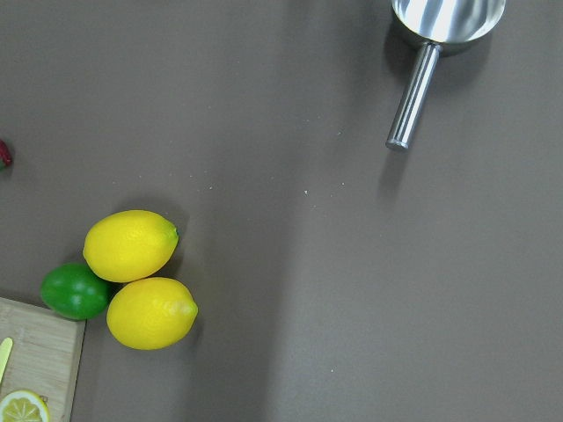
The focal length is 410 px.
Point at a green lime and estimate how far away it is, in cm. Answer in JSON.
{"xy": [73, 290], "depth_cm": 38.6}
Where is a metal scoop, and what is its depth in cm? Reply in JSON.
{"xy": [438, 26], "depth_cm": 36.3}
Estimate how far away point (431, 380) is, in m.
0.382
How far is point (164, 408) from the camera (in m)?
0.419
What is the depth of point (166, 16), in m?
0.427
